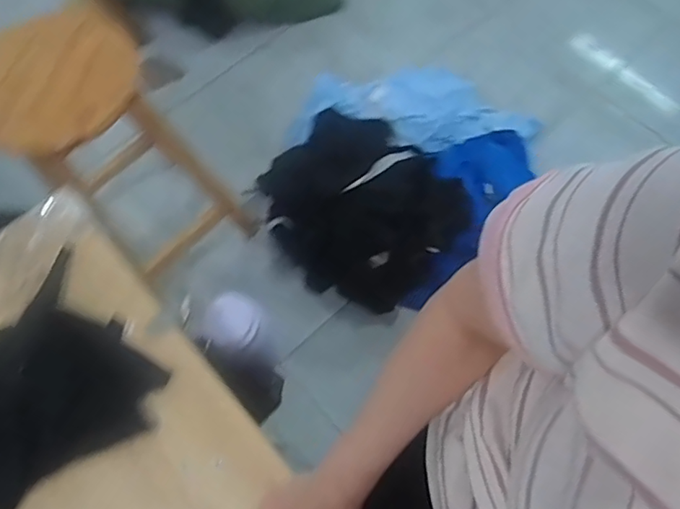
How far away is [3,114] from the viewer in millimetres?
816

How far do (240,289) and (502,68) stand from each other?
0.982m

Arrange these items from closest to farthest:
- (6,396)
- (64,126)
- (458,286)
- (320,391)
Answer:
1. (458,286)
2. (6,396)
3. (64,126)
4. (320,391)

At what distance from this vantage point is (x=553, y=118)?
5.328 ft

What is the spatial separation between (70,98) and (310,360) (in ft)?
2.482

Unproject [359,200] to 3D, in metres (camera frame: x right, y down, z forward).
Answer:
(0.043, -0.124, 1.253)

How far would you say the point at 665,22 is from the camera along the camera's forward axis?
1730 millimetres

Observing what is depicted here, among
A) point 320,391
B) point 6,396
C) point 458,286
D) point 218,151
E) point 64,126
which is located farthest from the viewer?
point 218,151

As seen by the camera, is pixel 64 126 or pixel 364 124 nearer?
pixel 64 126

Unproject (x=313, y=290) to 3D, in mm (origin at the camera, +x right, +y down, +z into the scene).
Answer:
(-65, 89, 1369)

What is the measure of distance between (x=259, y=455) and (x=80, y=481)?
168mm

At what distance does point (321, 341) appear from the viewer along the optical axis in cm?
132.8

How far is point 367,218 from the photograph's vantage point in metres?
1.250

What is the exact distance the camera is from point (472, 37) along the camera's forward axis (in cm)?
157.6

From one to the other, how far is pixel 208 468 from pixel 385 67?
140.5 cm

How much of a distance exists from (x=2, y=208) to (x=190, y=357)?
1321 mm

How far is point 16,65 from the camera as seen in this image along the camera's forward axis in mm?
812

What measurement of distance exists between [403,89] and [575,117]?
57.0cm

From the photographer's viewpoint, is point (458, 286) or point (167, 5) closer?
point (458, 286)

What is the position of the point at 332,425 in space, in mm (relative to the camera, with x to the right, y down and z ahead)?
(-17, 390, 1258)

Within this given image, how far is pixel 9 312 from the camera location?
1.855 ft

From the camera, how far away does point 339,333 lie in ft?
4.395

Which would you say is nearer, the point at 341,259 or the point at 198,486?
the point at 198,486
